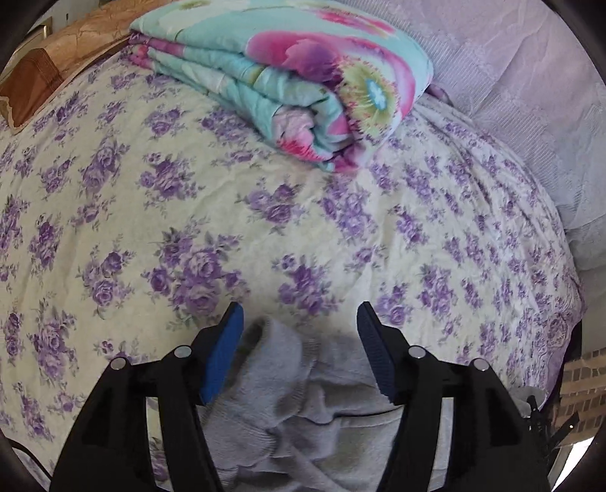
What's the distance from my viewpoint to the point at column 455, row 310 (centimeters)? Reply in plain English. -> Somewhere near 25.6 cm.
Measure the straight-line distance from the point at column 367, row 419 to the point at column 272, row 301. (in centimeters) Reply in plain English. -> Somewhere around 13.2 cm.
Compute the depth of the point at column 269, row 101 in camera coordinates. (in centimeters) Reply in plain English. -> 19.7 cm from the camera.
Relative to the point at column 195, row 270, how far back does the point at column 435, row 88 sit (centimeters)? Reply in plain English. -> Looks like 22.9 cm.
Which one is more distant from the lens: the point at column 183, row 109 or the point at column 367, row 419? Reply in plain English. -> Probably the point at column 183, row 109.
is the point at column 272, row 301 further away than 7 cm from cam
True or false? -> true
